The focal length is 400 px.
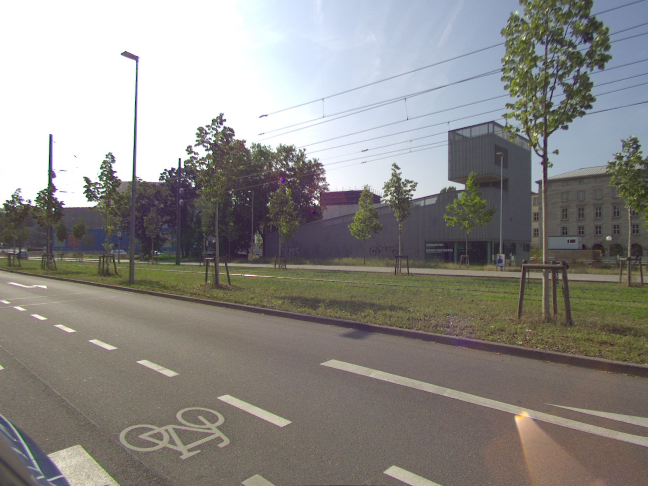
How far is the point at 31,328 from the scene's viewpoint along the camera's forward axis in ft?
26.1

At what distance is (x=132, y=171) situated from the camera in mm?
15893

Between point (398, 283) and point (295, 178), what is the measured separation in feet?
200

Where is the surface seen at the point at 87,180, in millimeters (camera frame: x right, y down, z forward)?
(-11453, -2967, 20176)

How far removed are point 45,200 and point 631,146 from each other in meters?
31.7

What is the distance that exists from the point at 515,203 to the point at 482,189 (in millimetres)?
5219

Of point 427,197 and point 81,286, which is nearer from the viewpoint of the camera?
point 81,286

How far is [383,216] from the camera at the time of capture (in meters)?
46.3

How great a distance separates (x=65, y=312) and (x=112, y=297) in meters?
2.62

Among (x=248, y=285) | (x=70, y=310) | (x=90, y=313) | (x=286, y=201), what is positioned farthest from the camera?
(x=286, y=201)

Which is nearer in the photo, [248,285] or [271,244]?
[248,285]

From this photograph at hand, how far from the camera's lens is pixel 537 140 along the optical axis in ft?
22.0

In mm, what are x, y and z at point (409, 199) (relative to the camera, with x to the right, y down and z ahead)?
(4559, -2270, 21285)

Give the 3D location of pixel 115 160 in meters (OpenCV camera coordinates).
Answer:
(-10.51, -4.03, 20.96)

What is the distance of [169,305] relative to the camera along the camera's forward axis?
10627 millimetres

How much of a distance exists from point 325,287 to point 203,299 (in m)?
4.33

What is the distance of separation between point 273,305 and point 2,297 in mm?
9949

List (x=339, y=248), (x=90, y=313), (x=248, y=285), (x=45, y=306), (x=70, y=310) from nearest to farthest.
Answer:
(x=90, y=313) < (x=70, y=310) < (x=45, y=306) < (x=248, y=285) < (x=339, y=248)

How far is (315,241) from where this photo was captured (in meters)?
55.1

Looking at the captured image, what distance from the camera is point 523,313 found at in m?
7.43

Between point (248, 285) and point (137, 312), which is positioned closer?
point (137, 312)

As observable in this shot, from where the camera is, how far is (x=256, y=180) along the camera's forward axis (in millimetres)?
62701

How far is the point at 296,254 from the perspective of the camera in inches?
2286
